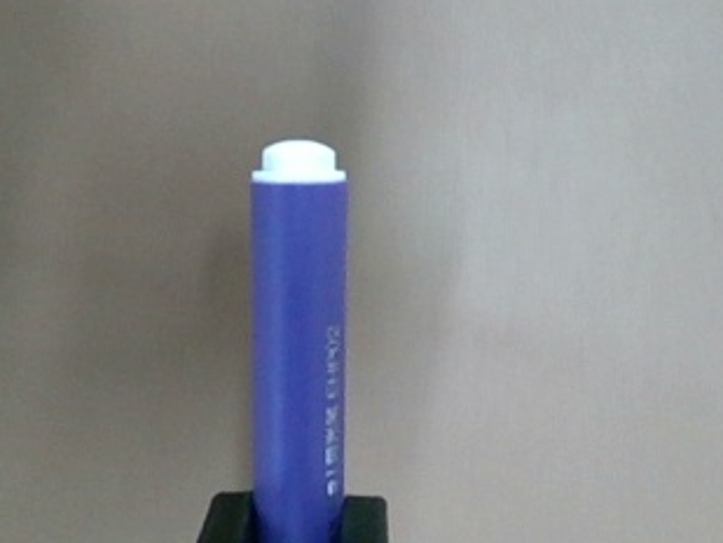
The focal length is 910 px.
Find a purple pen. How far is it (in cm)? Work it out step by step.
Position in the image: (295, 188)
Endpoints: (253, 450), (342, 450)
Apparent span = 342 - 253 = 89 px
True span ≈ 1.5 cm
Distance from the camera = focal length * true span / apparent span = 910 * 1.5 / 89 = 15.3 cm
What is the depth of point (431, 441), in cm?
26.0
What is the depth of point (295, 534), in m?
0.15
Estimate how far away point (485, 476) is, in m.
0.26
